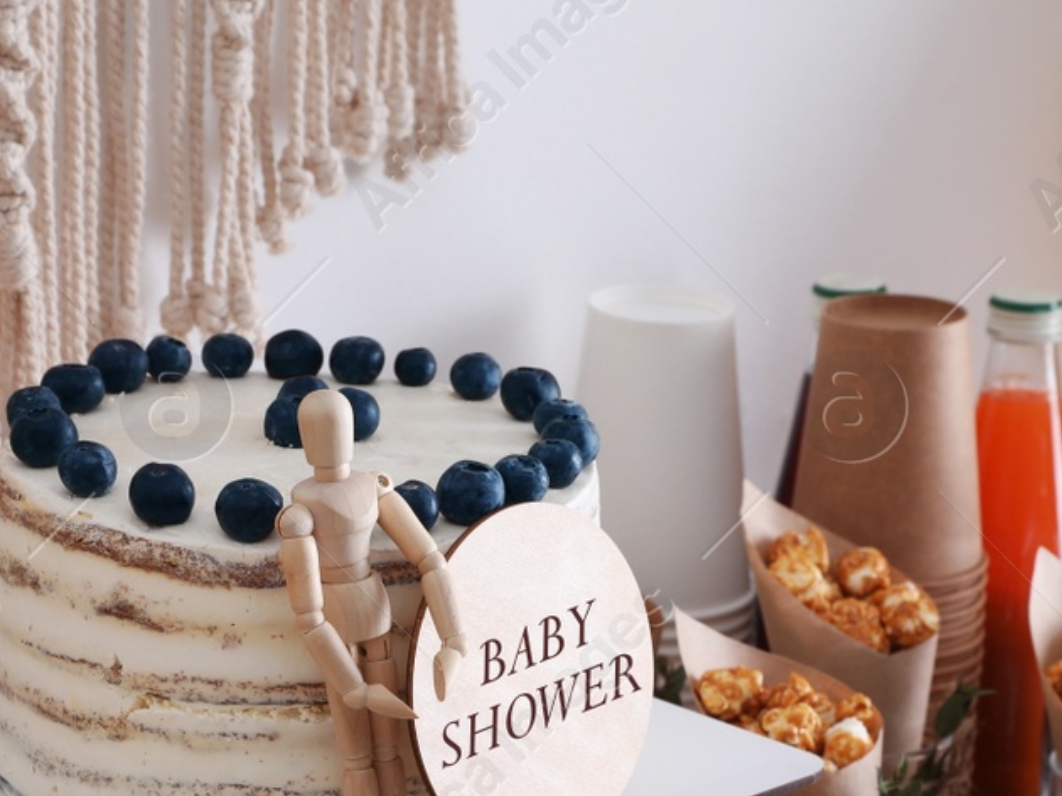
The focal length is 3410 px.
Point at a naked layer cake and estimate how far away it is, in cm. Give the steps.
Location: (203, 587)
Endpoints: (2, 788), (482, 356)
Apparent span = √((482 - 2)² + (788 - 356)²) = 646 px
True span ≈ 16.8 cm
Distance = focal length × true span / apparent span = 3410 × 16.8 / 646 = 88.7 cm
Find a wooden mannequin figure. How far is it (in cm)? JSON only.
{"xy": [361, 636], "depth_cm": 85.8}
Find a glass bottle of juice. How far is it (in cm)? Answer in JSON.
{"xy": [1017, 533], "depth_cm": 123.5}
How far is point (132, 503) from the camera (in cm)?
87.4
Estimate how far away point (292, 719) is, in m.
0.874
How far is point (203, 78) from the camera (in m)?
1.052
